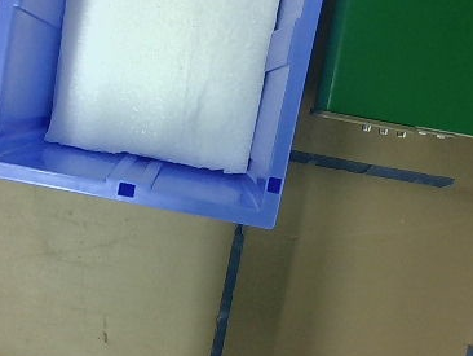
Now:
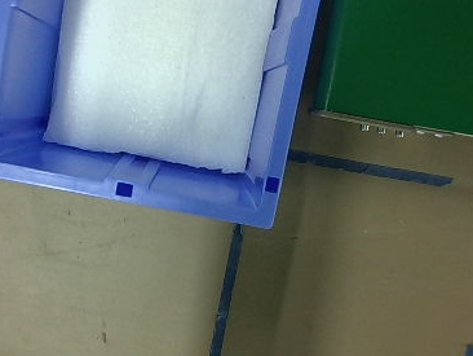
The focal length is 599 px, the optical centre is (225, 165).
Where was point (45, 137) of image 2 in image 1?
[47, 137]
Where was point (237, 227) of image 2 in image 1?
[238, 227]
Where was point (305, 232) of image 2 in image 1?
[306, 232]
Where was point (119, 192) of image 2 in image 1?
[121, 192]
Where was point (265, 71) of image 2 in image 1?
[267, 72]
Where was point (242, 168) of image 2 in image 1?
[243, 169]
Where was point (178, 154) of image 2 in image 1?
[180, 155]
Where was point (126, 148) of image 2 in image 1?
[127, 148]
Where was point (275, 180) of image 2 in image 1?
[277, 181]
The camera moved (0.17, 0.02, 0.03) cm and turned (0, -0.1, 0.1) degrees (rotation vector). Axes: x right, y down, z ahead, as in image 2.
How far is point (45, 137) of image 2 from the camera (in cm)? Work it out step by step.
In image 1: (47, 137)
Lens distortion: small
Corrected for the turn = (47, 137) rotated by (0, 0.1, -0.1) degrees = (48, 137)
Shift in x = 48 - 45 = 3 px, too small to triangulate
Estimated depth: about 48.9 cm
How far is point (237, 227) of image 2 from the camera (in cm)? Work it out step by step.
In image 1: (238, 227)
Lens distortion: small
Corrected for the turn = (238, 227) rotated by (0, 0.1, -0.1) degrees = (239, 227)
Shift in x = 239 - 237 = 2 px, too small to triangulate
Estimated depth: about 54.0 cm
